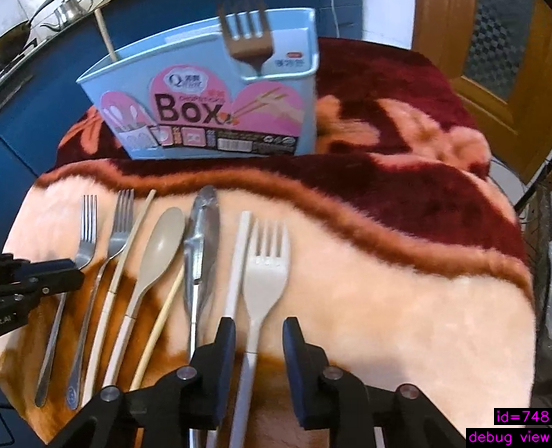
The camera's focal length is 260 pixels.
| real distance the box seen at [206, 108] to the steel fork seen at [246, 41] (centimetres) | 6.9 |
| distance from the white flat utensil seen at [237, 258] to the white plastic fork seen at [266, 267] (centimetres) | 1.9 |
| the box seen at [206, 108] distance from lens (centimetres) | 16.6 |
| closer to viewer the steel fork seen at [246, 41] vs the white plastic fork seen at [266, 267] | steel fork |
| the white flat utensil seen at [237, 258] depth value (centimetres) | 15.2 |
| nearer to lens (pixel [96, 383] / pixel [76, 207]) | pixel [96, 383] |
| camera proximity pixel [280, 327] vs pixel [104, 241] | pixel [280, 327] |
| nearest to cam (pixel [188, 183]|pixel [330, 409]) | pixel [330, 409] |
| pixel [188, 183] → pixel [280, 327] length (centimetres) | 13.1 |
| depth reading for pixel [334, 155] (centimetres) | 19.2 |
